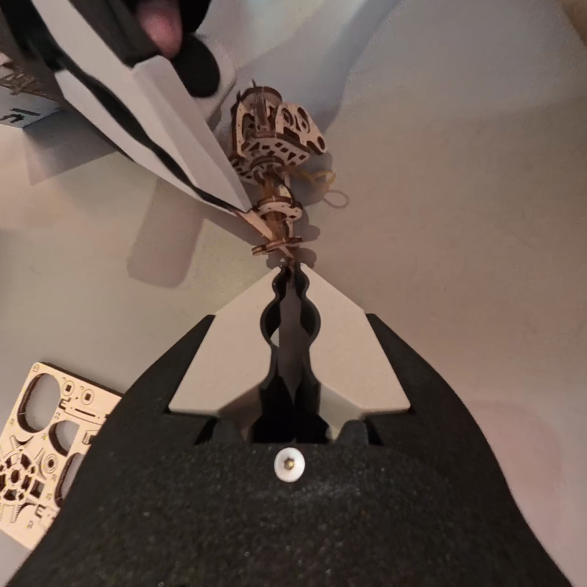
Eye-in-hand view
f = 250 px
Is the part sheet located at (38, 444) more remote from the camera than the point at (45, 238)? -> Nope.
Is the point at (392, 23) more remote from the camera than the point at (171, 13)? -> Yep.
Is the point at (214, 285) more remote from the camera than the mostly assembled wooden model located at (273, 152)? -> Yep.
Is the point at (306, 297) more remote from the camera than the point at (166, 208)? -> Nope.
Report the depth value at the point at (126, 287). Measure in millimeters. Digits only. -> 175
